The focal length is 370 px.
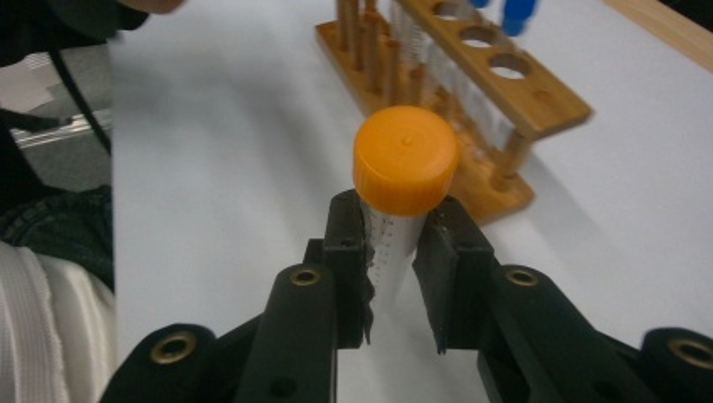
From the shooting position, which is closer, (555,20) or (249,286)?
(249,286)

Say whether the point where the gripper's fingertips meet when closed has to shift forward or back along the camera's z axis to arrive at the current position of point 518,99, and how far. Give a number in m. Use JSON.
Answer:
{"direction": "forward", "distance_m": 0.067}

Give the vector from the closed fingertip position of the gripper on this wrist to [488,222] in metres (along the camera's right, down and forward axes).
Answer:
(0.076, 0.007, 0.120)

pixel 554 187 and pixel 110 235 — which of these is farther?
pixel 110 235

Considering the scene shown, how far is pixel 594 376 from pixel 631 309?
20.6 cm

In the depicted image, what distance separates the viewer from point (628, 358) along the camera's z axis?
0.061 m

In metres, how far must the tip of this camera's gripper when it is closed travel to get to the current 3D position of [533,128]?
0.102

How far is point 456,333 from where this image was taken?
0.261 feet

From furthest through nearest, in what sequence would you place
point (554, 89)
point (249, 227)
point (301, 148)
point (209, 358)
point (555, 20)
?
point (555, 20)
point (301, 148)
point (249, 227)
point (554, 89)
point (209, 358)

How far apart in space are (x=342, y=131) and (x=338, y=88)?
0.172 feet

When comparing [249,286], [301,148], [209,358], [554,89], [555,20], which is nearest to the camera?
[209,358]

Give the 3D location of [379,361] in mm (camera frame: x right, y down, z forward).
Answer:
(12, 85, 191)

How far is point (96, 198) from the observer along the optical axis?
321mm

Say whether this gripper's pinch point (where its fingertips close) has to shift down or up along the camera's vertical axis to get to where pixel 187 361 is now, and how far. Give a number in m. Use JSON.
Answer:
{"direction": "down", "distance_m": 0.018}

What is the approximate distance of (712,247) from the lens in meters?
0.228

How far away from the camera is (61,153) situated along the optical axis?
1.158 meters

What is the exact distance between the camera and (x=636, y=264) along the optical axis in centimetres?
22.2

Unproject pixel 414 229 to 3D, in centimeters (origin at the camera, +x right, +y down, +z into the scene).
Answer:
(1.3, 0.6, 8.0)

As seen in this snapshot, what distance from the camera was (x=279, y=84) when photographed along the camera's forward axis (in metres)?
0.319

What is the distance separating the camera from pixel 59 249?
279mm

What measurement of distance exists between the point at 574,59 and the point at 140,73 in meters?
0.399

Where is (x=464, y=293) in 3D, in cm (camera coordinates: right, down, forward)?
(2.3, 1.9, 7.6)

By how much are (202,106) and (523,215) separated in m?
0.263

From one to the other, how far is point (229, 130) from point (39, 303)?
167 mm

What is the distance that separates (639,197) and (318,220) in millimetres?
221

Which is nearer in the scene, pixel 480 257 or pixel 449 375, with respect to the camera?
pixel 480 257

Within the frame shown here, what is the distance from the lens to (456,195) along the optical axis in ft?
0.767
